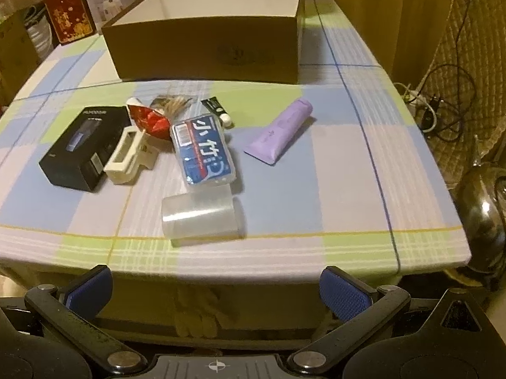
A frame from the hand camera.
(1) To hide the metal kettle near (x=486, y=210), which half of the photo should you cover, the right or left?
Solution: Right
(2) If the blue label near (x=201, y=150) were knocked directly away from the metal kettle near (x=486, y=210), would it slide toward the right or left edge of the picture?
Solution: Left
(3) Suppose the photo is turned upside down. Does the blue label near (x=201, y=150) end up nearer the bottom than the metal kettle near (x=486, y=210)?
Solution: Yes
